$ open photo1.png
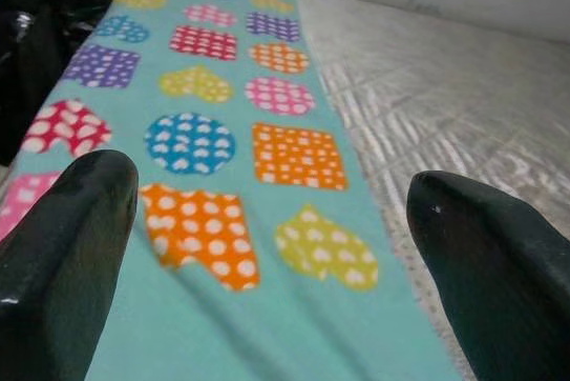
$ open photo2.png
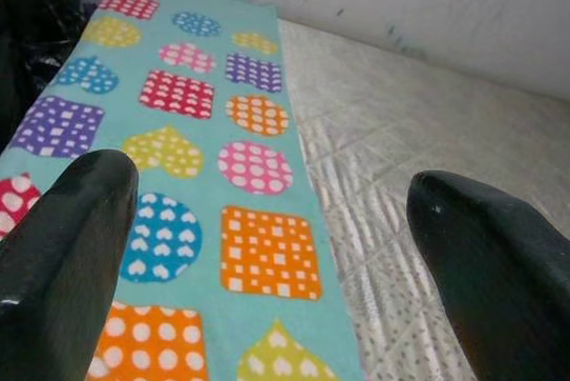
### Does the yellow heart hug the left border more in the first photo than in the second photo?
no

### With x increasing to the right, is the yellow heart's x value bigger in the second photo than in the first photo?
no

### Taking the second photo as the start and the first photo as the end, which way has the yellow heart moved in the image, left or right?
right

